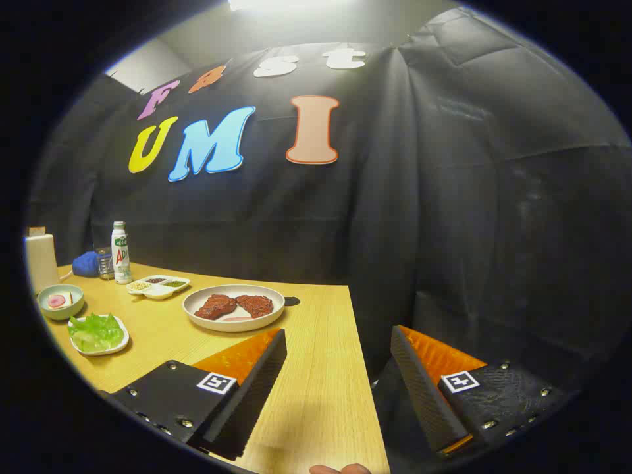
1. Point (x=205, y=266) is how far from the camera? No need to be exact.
approximately 800mm
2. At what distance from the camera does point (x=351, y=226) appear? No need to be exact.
approximately 697mm
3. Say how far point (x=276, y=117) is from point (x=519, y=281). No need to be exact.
approximately 1071mm
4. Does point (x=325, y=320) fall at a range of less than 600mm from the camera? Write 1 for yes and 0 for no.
1
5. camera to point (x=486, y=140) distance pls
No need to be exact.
approximately 463mm
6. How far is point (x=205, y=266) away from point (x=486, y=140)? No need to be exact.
approximately 1161mm
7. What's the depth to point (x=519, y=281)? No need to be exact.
approximately 432mm
